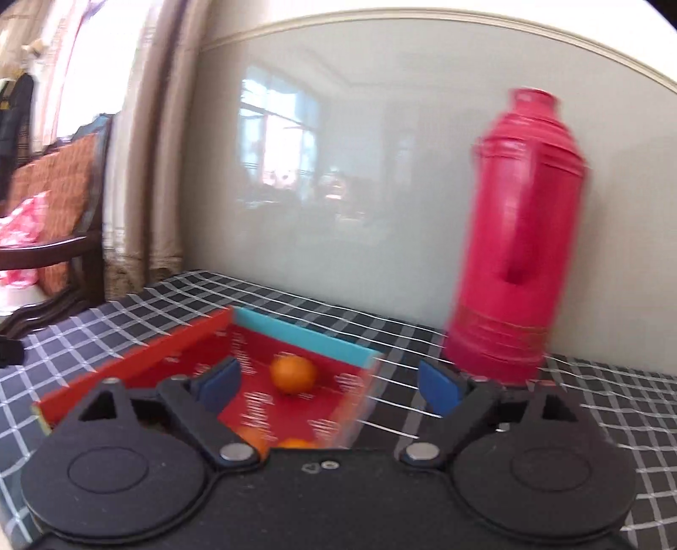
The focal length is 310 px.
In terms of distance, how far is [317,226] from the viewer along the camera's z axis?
0.542 metres

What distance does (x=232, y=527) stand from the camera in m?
0.037

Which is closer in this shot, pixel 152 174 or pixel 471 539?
pixel 471 539

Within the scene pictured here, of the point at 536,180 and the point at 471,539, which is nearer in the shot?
the point at 471,539

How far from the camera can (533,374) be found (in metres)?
0.336

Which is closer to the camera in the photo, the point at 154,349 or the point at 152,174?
the point at 154,349

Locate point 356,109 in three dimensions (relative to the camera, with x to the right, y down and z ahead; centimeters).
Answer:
(4.4, -29.7, 46.7)

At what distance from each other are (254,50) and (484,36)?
45.1cm

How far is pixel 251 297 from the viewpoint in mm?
517

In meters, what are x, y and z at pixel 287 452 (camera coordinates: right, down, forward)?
(-0.009, 0.033, 0.057)

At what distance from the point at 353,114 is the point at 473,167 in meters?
0.215

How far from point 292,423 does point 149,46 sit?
0.724 m

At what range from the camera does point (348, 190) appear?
1.660 ft

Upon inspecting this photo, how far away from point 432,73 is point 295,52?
266 mm

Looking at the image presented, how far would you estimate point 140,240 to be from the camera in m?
0.567

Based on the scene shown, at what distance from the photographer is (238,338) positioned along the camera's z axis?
338mm

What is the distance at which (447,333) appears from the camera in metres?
0.392

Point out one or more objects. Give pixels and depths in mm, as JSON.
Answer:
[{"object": "pale wall panel", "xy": [360, 169], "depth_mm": 490}, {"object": "red thermos flask", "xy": [516, 254], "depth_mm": 280}]
